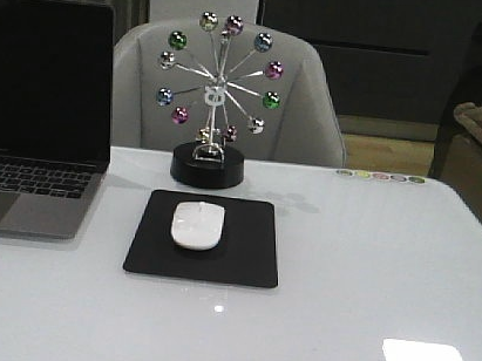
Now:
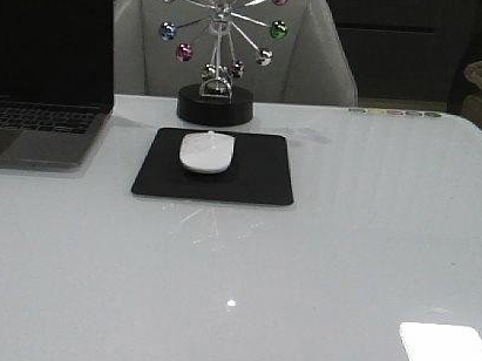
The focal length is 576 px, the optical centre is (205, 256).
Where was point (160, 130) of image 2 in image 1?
[153, 193]
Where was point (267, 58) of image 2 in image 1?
[259, 126]
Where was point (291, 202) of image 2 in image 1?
[276, 284]
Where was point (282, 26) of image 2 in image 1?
[274, 97]
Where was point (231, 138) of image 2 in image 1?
[221, 210]
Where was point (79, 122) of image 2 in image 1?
[75, 184]
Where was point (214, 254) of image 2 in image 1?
[200, 346]
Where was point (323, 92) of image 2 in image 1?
[313, 149]
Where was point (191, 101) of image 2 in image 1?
[185, 164]
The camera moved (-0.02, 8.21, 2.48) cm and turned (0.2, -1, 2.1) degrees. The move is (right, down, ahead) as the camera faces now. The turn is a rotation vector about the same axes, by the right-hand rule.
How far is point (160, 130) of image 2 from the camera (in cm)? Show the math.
In image 1: (153, 193)
Lens distortion: small
With the camera's turn undone = (153, 193) rotated by (-0.2, 1, -2.1) degrees = (161, 197)
Shift in y = 197 - 130 = 67 px
Pixels from centre = 197 - 256 = -59 px
Depth = (focal length * move down - pixels from centre * move ahead) / shift = (576 * 8.21 - (-59) * 2.48) / 67 = (4728.96 - (-146.32)) / 67 = 4875.28 / 67 = 72.8 cm
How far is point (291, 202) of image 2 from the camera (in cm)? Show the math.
In image 1: (276, 284)
Lens distortion: small
With the camera's turn undone = (276, 284) rotated by (-0.2, 1, -2.1) degrees = (287, 283)
Shift in y = 283 - 202 = 81 px
Pixels from centre = 283 - 256 = 27 px
Depth = (focal length * move down - pixels from centre * move ahead) / shift = (576 * 8.21 - 27 * 2.48) / 81 = (4728.96 - 66.96) / 81 = 4662 / 81 = 57.6 cm
